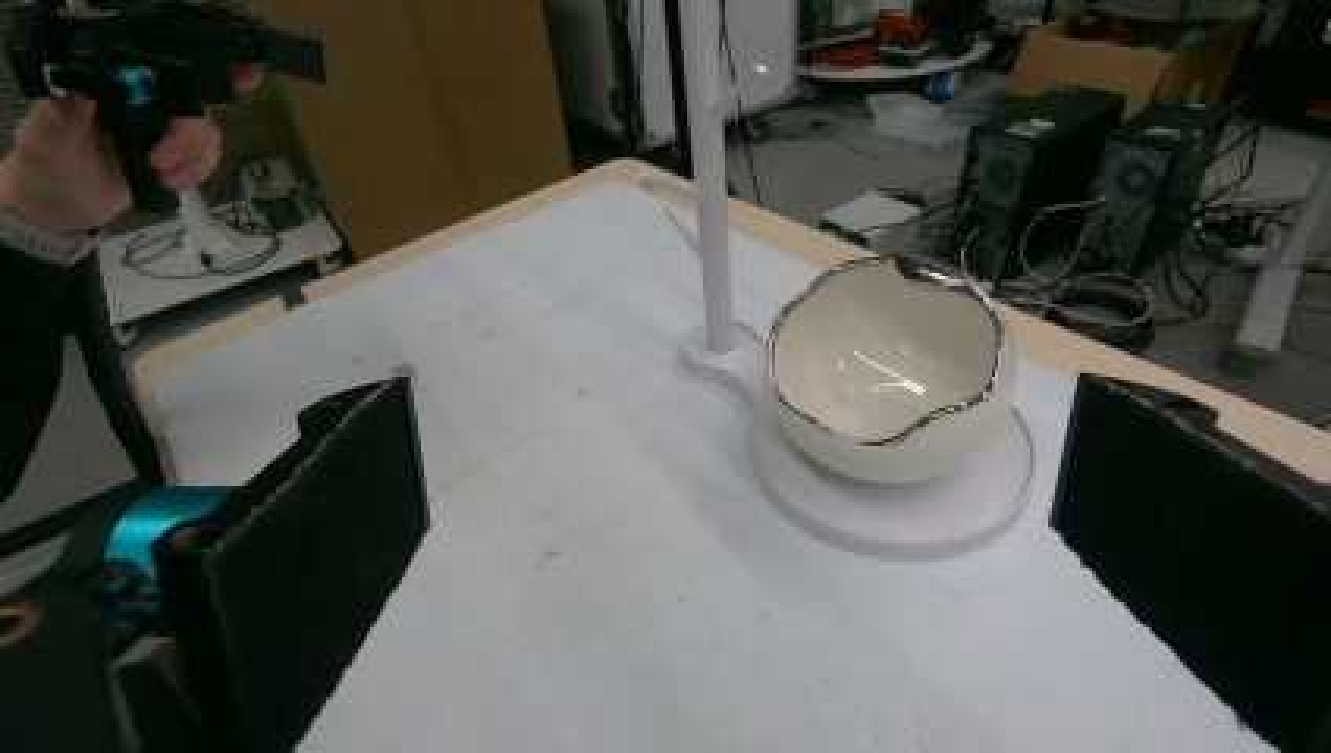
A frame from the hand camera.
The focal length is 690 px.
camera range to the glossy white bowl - 411 millimetres
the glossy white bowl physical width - 124 millimetres
